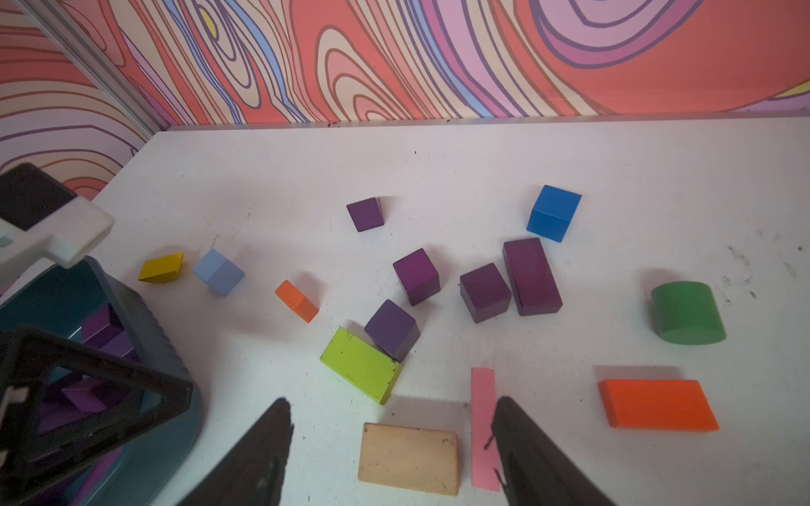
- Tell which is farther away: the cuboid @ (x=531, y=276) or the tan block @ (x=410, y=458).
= cuboid
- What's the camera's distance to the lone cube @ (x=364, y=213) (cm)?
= 29.3
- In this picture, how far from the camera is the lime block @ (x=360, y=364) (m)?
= 0.223
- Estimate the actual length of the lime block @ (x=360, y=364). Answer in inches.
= 2.5
